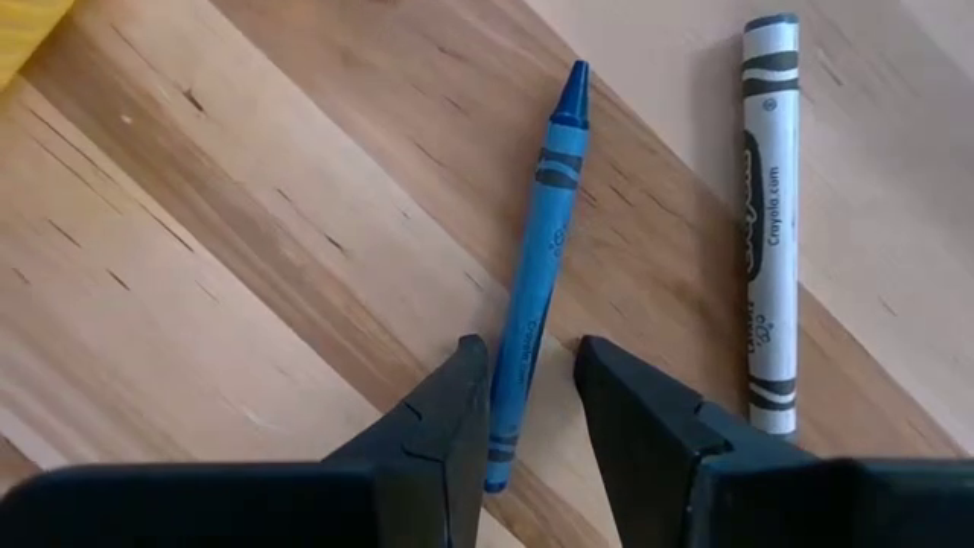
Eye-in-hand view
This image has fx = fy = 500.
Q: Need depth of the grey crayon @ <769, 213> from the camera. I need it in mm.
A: Approx. 84 millimeters.
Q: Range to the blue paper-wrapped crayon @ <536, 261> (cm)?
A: Approx. 9.1 centimeters.
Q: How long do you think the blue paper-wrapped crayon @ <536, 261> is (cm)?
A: Approx. 8.6 centimeters.
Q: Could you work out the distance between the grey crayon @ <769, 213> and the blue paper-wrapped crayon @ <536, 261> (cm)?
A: Approx. 4.1 centimeters.
